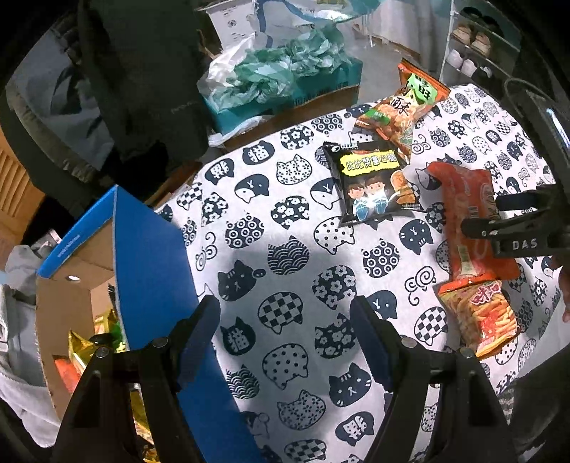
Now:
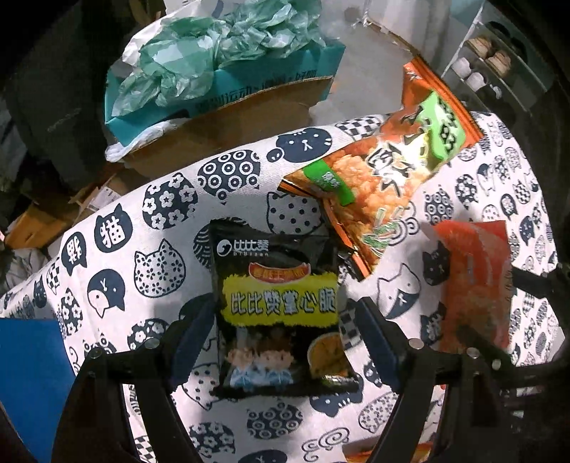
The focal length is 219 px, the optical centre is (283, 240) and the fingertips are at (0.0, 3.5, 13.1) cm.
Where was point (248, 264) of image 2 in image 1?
[350, 151]
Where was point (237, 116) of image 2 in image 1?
[302, 115]
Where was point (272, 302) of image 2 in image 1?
[367, 162]
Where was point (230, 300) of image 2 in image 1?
[346, 165]
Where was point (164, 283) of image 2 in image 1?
[298, 176]
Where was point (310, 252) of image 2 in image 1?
[377, 145]
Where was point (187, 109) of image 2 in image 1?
[272, 108]
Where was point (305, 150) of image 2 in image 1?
[361, 112]
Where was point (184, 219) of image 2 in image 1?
[307, 143]
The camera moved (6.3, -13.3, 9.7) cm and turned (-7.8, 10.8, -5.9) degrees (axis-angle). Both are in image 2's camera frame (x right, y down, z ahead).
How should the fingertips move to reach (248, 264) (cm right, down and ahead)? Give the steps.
Match in image 1: (350, 151)
Lens distortion: too large to triangulate
Depth by eye ≈ 11.7 cm
Right of the camera = (x - centre x) × depth / focal length = (248 - 283) × 11.7 / 219 = -1.9 cm
Down from the camera = (y - centre y) × depth / focal length = (264 - 240) × 11.7 / 219 = 1.3 cm
From the fingertips = (right, down, depth) - fingertips = (-1.9, 1.3, 11.7) - (0.0, 3.5, 13.1) = (-1.9, -2.2, -1.4) cm
Is that point where the fingertips would close? no
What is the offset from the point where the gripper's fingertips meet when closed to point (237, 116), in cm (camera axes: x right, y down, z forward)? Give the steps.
Match in image 1: (302, 115)
Lens distortion: too large to triangulate
Depth by eye ≈ 26.8 cm
Right of the camera ≈ -6.5 cm
Down from the camera ≈ -17.5 cm
From the fingertips = (right, down, depth) - fingertips = (-6.5, -17.5, 26.8) - (0.0, 3.5, 13.1) = (-6.5, -21.0, 13.7) cm
Is that point where the fingertips would close? no
